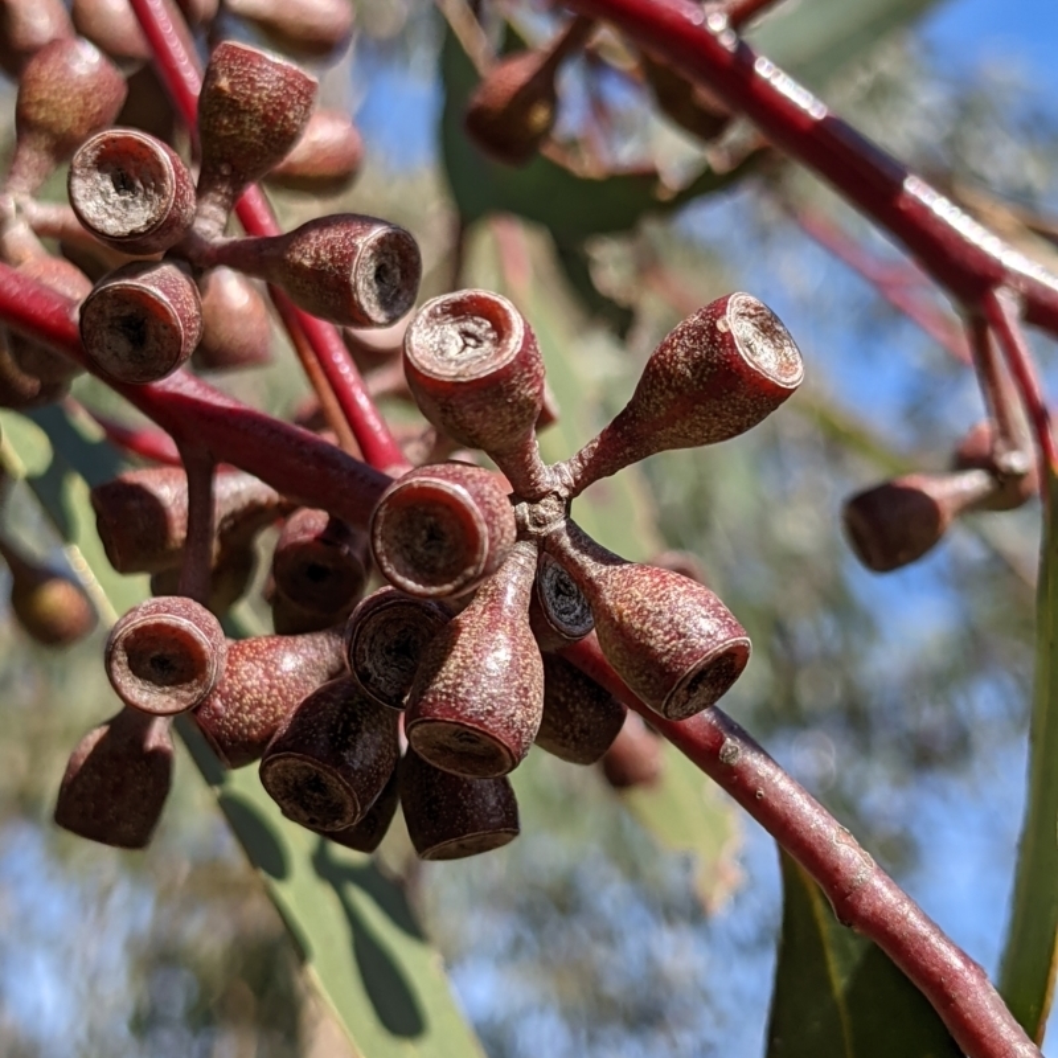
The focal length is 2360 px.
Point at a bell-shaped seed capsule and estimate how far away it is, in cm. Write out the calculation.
Location: (698, 386)
Edges: (571, 479), (783, 328)
Size in pixels = √((783 - 571)² + (479 - 328)²) = 260 px
True size ≈ 1.1 cm
Distance from the camera = focal length · true size / size in pixels = 2360 · 1.1 / 260 = 10.0 cm
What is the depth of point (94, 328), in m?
0.109
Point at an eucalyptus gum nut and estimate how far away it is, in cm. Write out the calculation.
Location: (482, 680)
Edges: (455, 773), (521, 542)
Size in pixels = √((521 - 455)² + (773 - 542)²) = 240 px
True size ≈ 1.0 cm
Distance from the camera = focal length · true size / size in pixels = 2360 · 1.0 / 240 = 9.8 cm
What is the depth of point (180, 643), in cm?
10.8
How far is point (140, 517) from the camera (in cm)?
12.3
